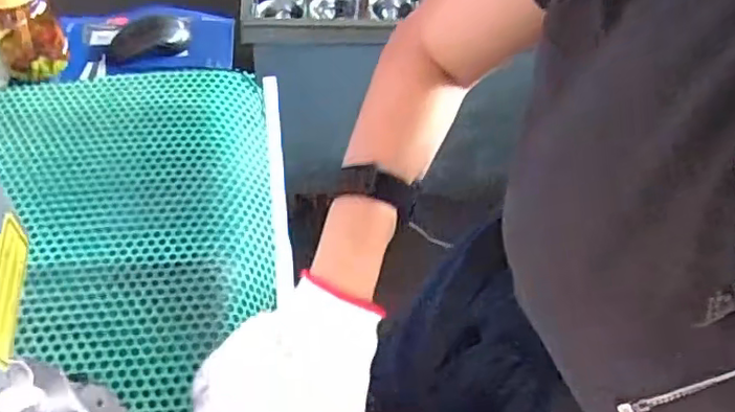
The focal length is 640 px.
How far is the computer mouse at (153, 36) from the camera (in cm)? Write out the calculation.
Opposite edges: (105, 50), (191, 35)
Physical size ~ 12.2 cm
Apparent size = sqrt((191 - 105)**2 + (50 - 35)**2) = 87 px
Distance from the camera = focal length * physical size / apparent size = 640 * 12.2 / 87 = 89.7 cm
